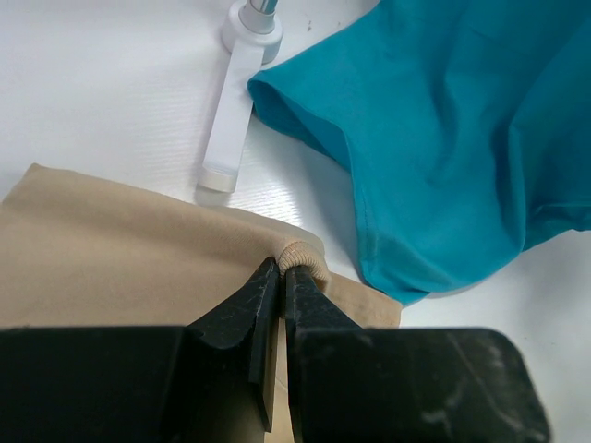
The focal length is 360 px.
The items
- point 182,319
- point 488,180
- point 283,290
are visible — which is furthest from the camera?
point 488,180

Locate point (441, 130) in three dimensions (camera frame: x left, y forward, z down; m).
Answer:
(-0.149, 0.372, -0.100)

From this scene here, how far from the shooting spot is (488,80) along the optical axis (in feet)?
1.175

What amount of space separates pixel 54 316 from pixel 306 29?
36.8 cm

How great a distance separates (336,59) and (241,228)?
0.277 m

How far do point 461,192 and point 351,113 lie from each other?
13.4cm

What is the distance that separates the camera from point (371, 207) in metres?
0.291

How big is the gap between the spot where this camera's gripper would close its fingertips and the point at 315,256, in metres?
0.021

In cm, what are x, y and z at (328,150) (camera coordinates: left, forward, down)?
(-2.7, 32.5, -6.8)

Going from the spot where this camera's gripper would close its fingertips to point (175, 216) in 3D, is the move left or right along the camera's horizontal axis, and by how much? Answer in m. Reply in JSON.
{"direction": "left", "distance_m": 0.060}

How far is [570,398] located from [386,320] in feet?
0.734

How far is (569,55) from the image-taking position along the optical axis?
0.300 meters

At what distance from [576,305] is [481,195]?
0.181m

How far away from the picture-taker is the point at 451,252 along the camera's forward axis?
33.5cm

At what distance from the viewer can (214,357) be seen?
43 millimetres

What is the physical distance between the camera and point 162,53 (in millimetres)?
328

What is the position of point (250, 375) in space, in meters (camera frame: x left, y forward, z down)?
(0.008, 0.063, 0.026)

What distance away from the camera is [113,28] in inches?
12.53

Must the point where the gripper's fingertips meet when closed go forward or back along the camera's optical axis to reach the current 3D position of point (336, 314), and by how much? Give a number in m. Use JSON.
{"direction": "back", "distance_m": 0.062}

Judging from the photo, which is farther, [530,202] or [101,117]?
[530,202]

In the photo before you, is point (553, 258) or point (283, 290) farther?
point (553, 258)

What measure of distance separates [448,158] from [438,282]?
0.129 metres

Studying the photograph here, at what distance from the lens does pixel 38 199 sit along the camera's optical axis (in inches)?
8.27

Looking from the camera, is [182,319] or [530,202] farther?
[530,202]

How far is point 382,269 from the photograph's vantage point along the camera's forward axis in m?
0.312

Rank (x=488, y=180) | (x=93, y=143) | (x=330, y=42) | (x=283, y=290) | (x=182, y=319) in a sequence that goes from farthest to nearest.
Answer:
1. (x=330, y=42)
2. (x=488, y=180)
3. (x=93, y=143)
4. (x=182, y=319)
5. (x=283, y=290)

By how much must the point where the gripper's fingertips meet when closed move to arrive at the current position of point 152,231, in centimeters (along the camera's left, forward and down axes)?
(7.4, 4.8, -1.4)
